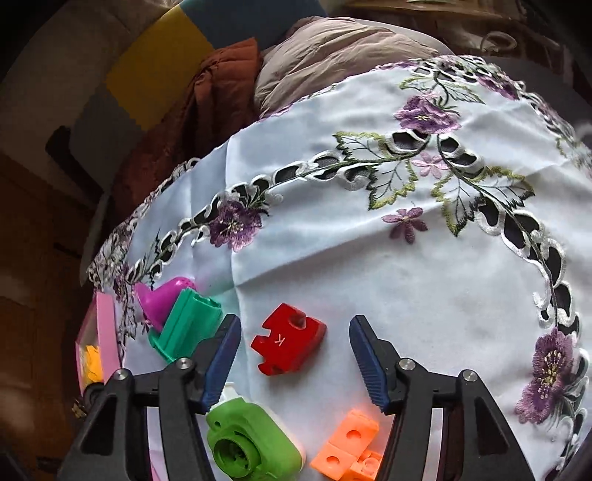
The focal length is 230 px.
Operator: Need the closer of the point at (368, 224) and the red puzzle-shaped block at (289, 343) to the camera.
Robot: the red puzzle-shaped block at (289, 343)
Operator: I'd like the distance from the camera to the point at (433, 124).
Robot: around 150 millimeters
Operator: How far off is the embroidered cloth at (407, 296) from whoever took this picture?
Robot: around 122 millimeters
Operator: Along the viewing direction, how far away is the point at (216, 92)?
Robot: around 365 millimeters
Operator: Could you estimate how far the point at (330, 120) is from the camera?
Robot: around 201 millimeters
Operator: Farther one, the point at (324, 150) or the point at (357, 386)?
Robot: the point at (324, 150)
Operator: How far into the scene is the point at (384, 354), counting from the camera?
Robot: around 82 millimeters
